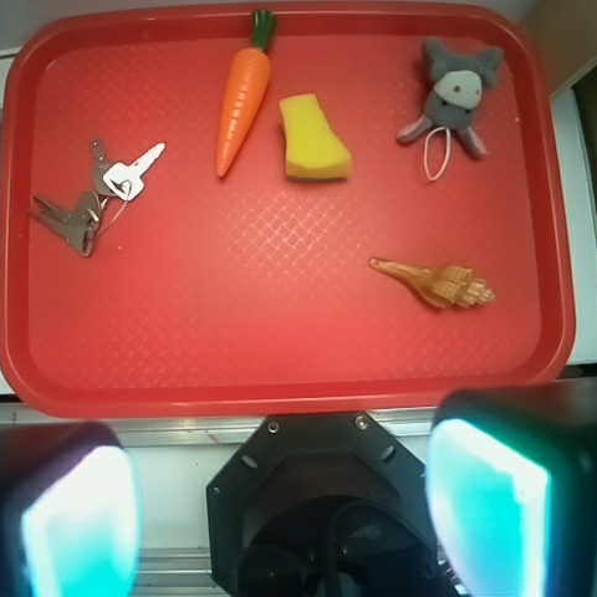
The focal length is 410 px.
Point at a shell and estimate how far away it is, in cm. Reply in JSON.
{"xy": [437, 285], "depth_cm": 28.1}
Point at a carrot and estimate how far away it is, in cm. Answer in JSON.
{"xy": [241, 90], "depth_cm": 28.8}
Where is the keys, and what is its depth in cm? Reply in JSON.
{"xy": [96, 197], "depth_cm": 30.2}
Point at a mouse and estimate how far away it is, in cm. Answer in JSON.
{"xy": [453, 97], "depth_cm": 27.4}
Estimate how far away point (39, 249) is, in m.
0.301
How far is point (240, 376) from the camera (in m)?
0.291
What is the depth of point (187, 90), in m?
0.312
